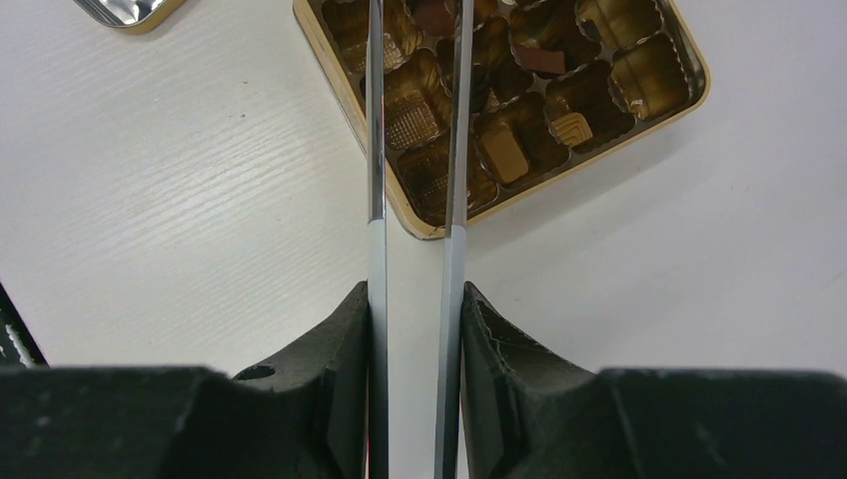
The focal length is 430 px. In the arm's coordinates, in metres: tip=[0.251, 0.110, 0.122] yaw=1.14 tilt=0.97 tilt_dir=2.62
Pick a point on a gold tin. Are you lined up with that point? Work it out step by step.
Gold tin: pixel (554, 120)
Going straight down, the gripper lands at: (395, 283)
Error right in the image ≈ 0.089 m
Error up in the image ≈ 0.094 m
Image right, in the arm's axes = (cos(yaw), sin(yaw)) = (cos(1.14), sin(1.14)) = (0.418, 0.909)
Image up, in the arm's axes = (-sin(yaw), cos(yaw)) = (-0.909, 0.418)
Move = error right × image right + error up × image up = 0.089 × (0.418, 0.909) + 0.094 × (-0.909, 0.418) = (-0.048, 0.120) m
New position = tip + move = (0.251, 0.110) + (-0.048, 0.120) = (0.203, 0.230) m
Distance to move = √((-0.048)² + 0.120²) = 0.129 m
Lined up (within 0.02 m)? 0.129 ≥ 0.02, so no
